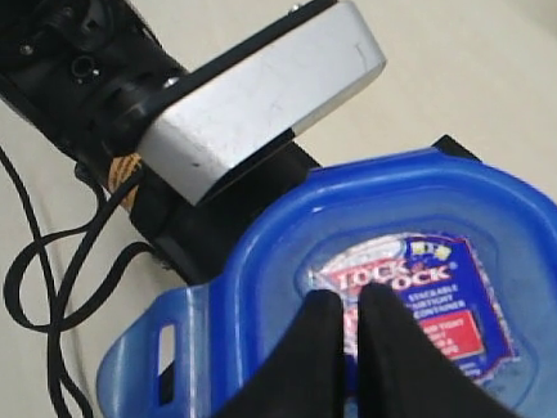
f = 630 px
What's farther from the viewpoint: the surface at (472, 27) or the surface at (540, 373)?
the surface at (472, 27)
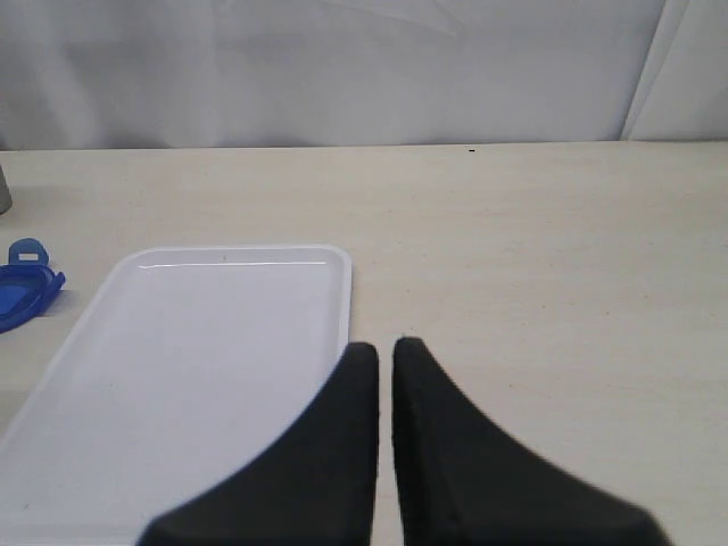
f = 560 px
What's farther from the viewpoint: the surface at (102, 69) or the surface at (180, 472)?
the surface at (102, 69)
